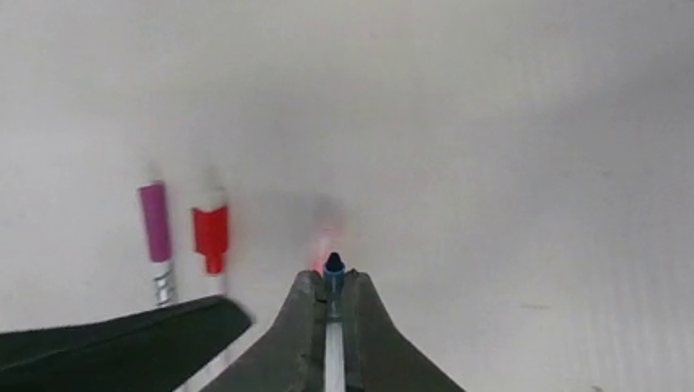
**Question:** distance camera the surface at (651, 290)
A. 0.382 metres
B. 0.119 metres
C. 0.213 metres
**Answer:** C.

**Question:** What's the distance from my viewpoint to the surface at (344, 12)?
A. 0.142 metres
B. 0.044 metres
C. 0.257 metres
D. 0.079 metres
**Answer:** C.

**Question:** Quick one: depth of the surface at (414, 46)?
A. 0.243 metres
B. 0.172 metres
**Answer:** A.

